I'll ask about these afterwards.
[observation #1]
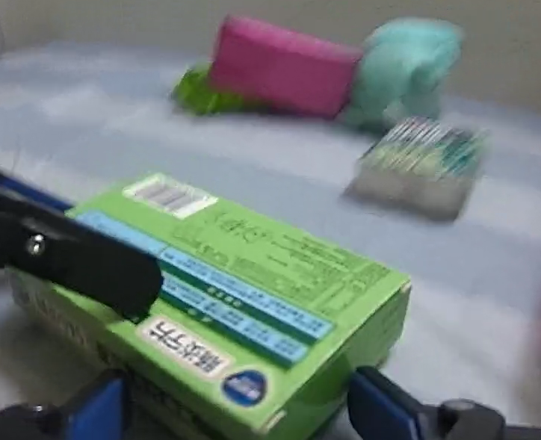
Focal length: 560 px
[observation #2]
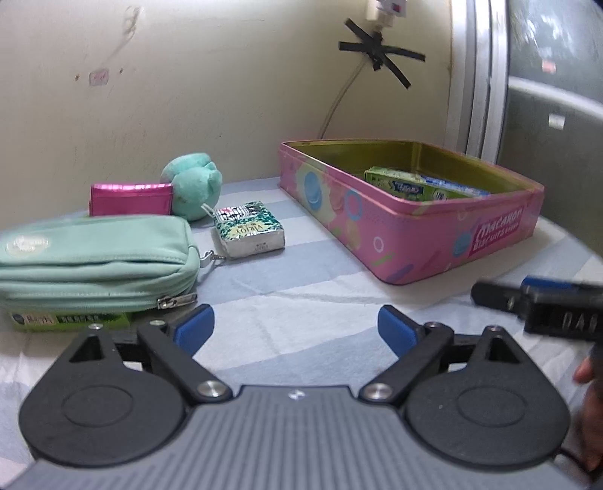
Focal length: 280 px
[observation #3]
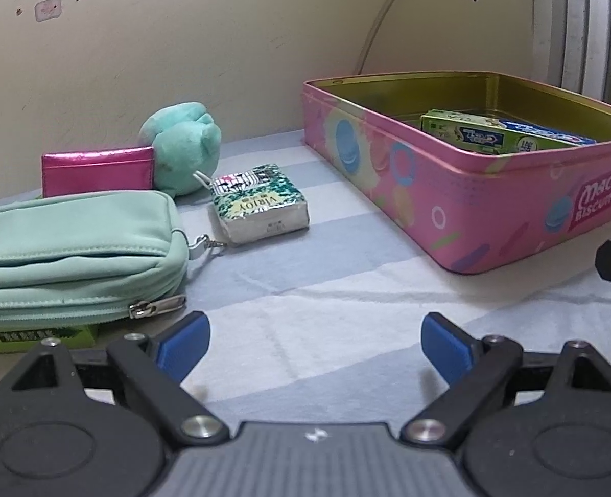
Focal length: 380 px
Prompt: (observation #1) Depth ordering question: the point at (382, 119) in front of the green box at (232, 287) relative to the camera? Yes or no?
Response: no

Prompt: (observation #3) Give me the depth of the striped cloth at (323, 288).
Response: approx. 207 mm

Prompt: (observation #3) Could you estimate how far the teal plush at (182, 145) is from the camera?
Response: approx. 291 mm

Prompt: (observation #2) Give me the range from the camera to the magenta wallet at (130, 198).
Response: approx. 263 mm

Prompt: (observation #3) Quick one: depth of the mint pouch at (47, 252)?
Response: approx. 169 mm

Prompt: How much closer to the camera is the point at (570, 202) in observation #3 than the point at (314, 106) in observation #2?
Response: 262 mm

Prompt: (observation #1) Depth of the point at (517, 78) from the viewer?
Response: approx. 442 mm

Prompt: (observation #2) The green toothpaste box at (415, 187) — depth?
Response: approx. 375 mm

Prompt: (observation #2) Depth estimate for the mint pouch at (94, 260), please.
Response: approx. 164 mm

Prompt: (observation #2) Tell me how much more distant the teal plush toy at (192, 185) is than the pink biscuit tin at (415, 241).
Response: approx. 99 mm

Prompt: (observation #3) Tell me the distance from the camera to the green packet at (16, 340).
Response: approx. 164 mm

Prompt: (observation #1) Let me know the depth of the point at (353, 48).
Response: approx. 512 mm

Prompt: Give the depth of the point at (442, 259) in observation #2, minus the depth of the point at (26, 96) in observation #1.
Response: -255 mm

